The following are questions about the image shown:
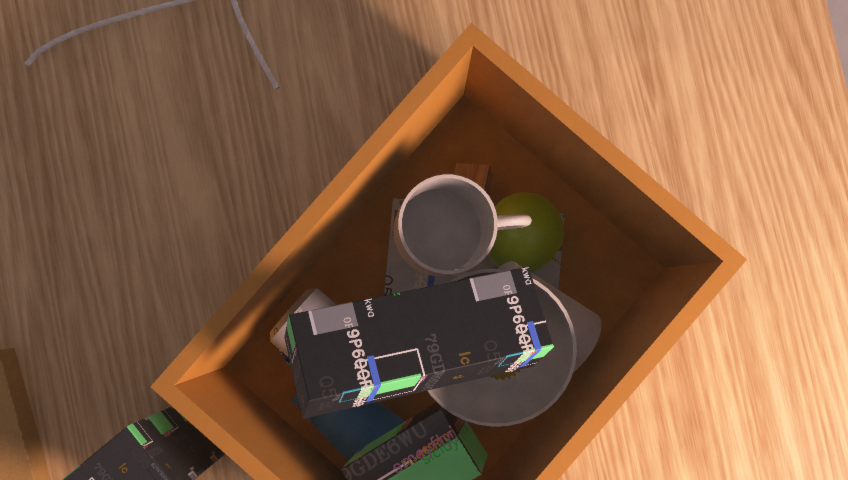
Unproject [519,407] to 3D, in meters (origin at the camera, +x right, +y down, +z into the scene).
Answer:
(0.085, 0.149, 0.938)

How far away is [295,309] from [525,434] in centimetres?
26.6

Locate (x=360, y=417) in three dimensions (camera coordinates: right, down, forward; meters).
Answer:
(-0.061, 0.170, 1.015)

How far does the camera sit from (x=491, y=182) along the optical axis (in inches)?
42.91

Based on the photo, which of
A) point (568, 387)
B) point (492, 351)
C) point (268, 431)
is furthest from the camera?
point (568, 387)

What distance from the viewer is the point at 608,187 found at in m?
0.955

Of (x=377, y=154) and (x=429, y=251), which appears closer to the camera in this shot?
(x=377, y=154)

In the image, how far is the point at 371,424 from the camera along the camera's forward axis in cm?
101.4

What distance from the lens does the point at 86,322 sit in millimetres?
1086

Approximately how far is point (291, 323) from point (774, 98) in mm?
581

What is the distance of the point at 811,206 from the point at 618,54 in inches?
9.98

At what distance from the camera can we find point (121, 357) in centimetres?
108.4

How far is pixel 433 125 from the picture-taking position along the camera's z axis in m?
1.069

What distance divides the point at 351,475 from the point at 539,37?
48.8 cm

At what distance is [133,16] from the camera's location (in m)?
1.098

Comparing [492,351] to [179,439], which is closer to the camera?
[492,351]

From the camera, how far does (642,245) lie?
1.068 m
